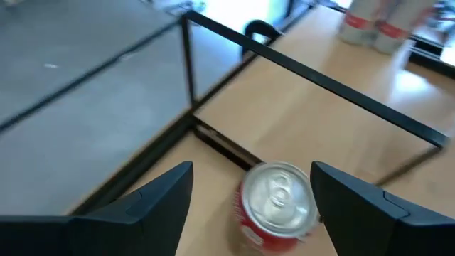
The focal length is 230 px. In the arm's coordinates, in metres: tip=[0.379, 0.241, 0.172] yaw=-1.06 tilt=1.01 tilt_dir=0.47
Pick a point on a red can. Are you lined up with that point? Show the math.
Red can: at (277, 199)
Where the gripper would land if lowered straight down: (239, 211)
Offset right in the image ~ 0.025 m
Offset up in the image ~ 0.008 m
Image right, in the arm's axes = (cos(yaw), sin(yaw)) = (cos(-1.06), sin(-1.06)) = (0.489, -0.872)
Image up, in the arm's axes = (-sin(yaw), cos(yaw)) = (0.872, 0.489)
Move = offset right * image right + offset up * image up = 0.025 * (0.489, -0.872) + 0.008 * (0.872, 0.489) = (0.019, -0.018) m
Target = tip + move = (0.379, 0.241) + (0.019, -0.018) = (0.398, 0.223) m
Distance to move = sqrt(0.019**2 + (-0.018)**2) = 0.026 m
Lined up (within 0.02 m)? 0.026 >= 0.02, so no
